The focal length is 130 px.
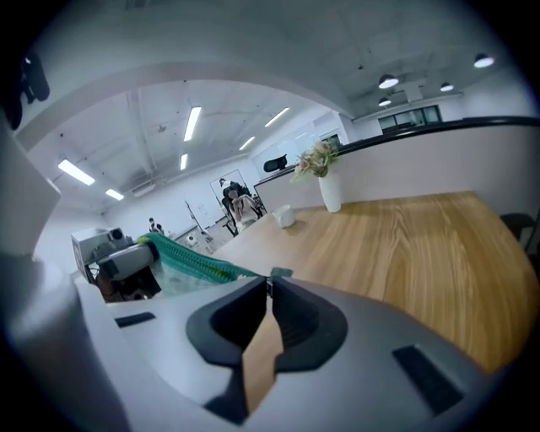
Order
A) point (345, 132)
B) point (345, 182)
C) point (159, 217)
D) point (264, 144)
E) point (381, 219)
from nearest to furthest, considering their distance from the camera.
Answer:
point (381, 219), point (345, 182), point (345, 132), point (159, 217), point (264, 144)

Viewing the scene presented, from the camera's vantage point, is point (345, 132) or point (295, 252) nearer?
point (295, 252)

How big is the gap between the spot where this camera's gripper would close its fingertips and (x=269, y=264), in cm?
34.8

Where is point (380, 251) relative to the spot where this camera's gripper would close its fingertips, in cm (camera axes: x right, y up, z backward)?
(29.4, -4.6, -15.0)

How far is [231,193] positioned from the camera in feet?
6.173

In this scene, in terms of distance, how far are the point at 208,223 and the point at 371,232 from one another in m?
6.016

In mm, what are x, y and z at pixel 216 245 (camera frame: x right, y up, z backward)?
(-1432, -868, -3267)

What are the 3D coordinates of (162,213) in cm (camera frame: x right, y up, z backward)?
(-450.9, -2.5, -446.2)

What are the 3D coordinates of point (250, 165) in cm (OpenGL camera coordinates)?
(-91.1, 230.8, -591.6)

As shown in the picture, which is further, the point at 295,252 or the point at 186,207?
the point at 186,207

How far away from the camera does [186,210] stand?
5.015m

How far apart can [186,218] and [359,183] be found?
6051 millimetres

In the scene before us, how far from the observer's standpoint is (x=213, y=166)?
574.9 cm

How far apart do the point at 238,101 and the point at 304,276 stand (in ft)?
13.968

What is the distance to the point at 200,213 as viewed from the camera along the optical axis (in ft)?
17.488

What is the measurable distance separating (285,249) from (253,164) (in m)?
6.040

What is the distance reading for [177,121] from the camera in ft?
8.198

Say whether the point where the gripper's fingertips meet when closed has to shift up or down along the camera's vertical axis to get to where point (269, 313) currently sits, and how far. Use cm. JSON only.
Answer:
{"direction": "down", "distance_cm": 18.0}

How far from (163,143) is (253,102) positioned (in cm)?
304.0

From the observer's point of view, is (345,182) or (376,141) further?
(345,182)

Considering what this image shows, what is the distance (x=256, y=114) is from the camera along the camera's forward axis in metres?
3.796

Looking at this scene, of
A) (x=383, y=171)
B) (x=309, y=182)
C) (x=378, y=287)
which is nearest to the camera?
(x=378, y=287)

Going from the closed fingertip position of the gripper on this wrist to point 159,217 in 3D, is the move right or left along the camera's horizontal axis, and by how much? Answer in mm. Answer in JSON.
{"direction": "left", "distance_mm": 4620}

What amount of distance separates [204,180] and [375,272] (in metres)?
6.474

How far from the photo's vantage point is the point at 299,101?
3509 millimetres

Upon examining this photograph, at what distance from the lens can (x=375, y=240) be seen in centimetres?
29.7

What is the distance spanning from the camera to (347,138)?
362.2cm
